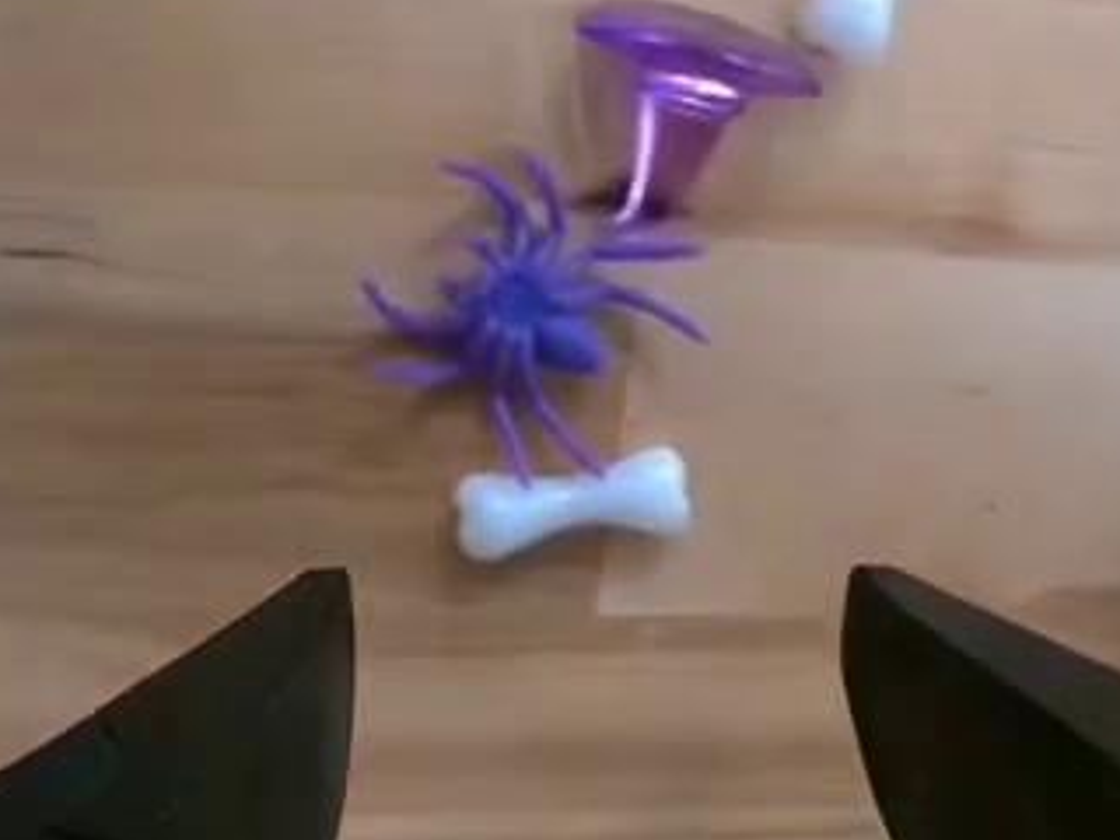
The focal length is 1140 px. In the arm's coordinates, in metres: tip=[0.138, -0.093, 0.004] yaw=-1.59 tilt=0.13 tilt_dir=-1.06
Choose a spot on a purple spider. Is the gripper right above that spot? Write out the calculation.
Purple spider: at (533, 309)
Where the gripper would land: (588, 546)
Gap right in the picture ≈ -0.006 m
Gap up in the picture ≈ 0.027 m
Picture right, in the arm's axes = (cos(yaw), sin(yaw)) = (cos(-1.59), sin(-1.59)) = (-0.019, -1.000)
Picture up, in the arm's axes = (-sin(yaw), cos(yaw)) = (1.000, -0.019)
Move = gap right × picture right + gap up × picture up = -0.006 × (-0.019, -1.000) + 0.027 × (1.000, -0.019) = (0.027, 0.005) m
Target = tip + move = (0.138, -0.093) + (0.027, 0.005) = (0.165, -0.088) m
Distance to move = √(0.027² + 0.005²) = 0.027 m
Lined up (within 0.02 m)? 0.027 ≥ 0.02, so no
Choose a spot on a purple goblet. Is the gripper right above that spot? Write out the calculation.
Purple goblet: at (680, 89)
Where the gripper would land: (588, 546)
Gap right in the picture ≈ 0.008 m
Gap up in the picture ≈ 0.048 m
Picture right, in the arm's axes = (cos(yaw), sin(yaw)) = (cos(-1.59), sin(-1.59)) = (-0.019, -1.000)
Picture up, in the arm's axes = (-sin(yaw), cos(yaw)) = (1.000, -0.019)
Move = gap right × picture right + gap up × picture up = 0.008 × (-0.019, -1.000) + 0.048 × (1.000, -0.019) = (0.048, -0.009) m
Target = tip + move = (0.138, -0.093) + (0.048, -0.009) = (0.186, -0.102) m
Distance to move = √(0.048² + (-0.009)²) = 0.049 m
Lined up (within 0.02 m)? 0.049 ≥ 0.02, so no
